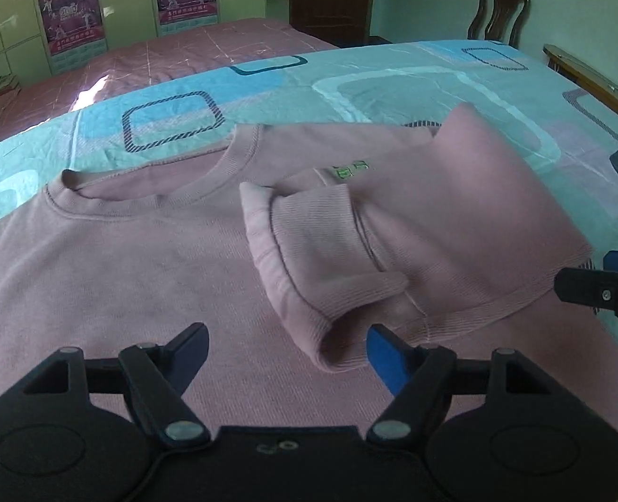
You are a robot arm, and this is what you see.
Okay, the wooden chair near (498, 11) versus the pink cover near (165, 53): which one's closer to the camera? The pink cover.
The patterned bedspread near (392, 81) — depth? About 40.6 cm.
depth of the pink sweatshirt near (118, 266) About 20.4 cm.
